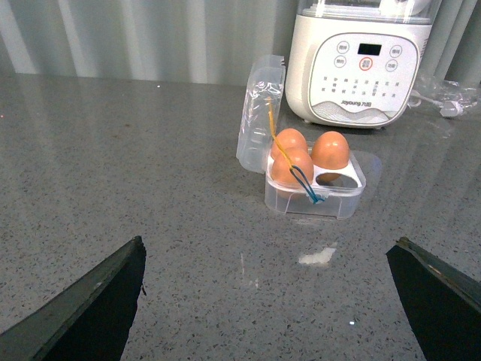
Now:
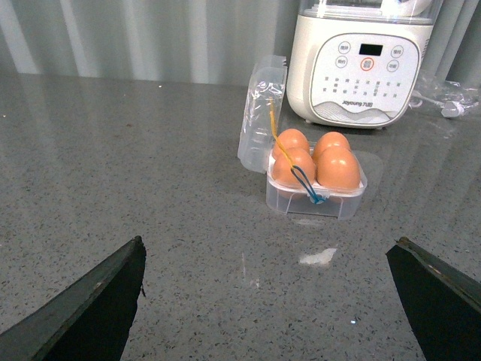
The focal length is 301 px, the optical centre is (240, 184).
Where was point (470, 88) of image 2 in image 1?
[468, 88]
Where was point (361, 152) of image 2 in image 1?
[359, 152]
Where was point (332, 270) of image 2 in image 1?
[331, 270]
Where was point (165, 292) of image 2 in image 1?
[163, 293]
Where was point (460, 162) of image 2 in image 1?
[459, 161]
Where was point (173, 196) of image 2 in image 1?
[171, 197]
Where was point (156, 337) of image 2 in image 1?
[154, 338]
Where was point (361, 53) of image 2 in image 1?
[359, 52]
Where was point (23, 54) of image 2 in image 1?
[21, 54]
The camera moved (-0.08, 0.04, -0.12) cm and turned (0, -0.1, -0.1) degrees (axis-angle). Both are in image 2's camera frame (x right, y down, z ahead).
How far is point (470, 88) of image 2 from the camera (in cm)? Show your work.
Same point in image 1: (468, 88)
Lens distortion: small
With the camera's turn undone = (468, 88) rotated by (0, 0.1, 0.1) degrees = (469, 88)
Shift in x = 469 - 470 = -1 px, too small to triangulate
Depth by eye ≈ 59.7 cm
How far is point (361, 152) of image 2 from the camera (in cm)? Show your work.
Same point in image 1: (359, 152)
Lens distortion: small
With the camera's turn undone = (359, 152) rotated by (0, 0.1, 0.1) degrees = (360, 152)
Shift in x = 360 - 361 = -1 px, too small to triangulate
Depth by eye ≈ 44.2 cm
